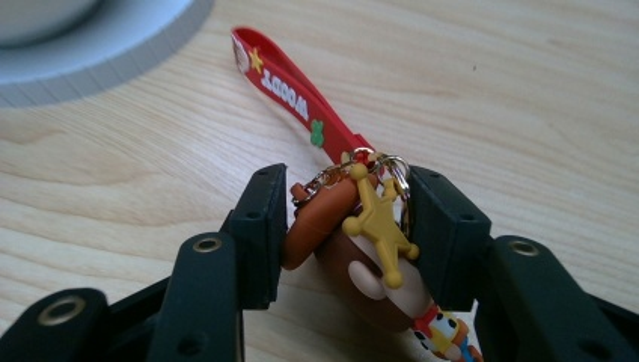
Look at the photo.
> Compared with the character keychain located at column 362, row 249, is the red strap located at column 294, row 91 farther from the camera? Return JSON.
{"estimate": true}
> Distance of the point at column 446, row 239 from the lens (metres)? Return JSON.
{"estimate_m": 0.070}
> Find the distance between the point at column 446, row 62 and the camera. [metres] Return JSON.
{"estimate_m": 0.173}
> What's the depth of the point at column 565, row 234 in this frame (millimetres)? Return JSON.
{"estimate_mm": 128}
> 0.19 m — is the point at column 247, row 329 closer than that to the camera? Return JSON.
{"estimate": true}
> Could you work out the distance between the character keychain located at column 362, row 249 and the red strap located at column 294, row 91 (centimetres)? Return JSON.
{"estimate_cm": 7.1}
